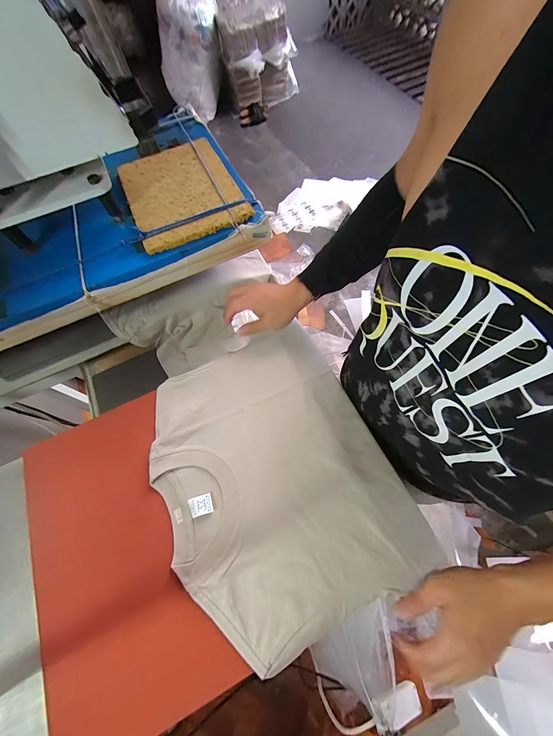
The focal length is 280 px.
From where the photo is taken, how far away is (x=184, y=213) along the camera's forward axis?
1.530ft

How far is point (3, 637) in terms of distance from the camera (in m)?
0.37

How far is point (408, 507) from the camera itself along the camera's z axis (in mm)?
388

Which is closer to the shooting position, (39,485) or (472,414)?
(472,414)

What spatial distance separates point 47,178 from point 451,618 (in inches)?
29.58

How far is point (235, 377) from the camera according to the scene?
0.47 m

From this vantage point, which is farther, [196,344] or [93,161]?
[196,344]

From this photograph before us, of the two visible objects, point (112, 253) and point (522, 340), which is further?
point (112, 253)

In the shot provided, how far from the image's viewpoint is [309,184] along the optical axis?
2247mm

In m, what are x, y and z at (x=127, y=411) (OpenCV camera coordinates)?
(-0.245, 0.072, 0.462)

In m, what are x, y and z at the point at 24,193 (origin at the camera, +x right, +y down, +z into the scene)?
(-0.360, -0.250, 0.405)

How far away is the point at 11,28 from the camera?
26.3cm

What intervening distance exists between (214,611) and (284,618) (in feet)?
0.28

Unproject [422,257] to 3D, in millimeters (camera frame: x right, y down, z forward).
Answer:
(119, -90, 224)

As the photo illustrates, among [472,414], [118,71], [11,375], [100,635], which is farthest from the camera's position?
[118,71]

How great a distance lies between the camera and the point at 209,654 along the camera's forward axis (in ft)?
1.08

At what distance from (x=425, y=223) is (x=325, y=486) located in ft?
1.12

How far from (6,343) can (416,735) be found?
0.85 meters

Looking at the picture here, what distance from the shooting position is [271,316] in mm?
468

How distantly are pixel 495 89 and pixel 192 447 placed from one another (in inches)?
18.34

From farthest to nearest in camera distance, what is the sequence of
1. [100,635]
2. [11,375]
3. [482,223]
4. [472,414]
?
[11,375] > [100,635] > [472,414] > [482,223]

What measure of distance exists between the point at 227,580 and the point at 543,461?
1.187ft

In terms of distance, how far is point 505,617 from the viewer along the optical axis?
279 mm
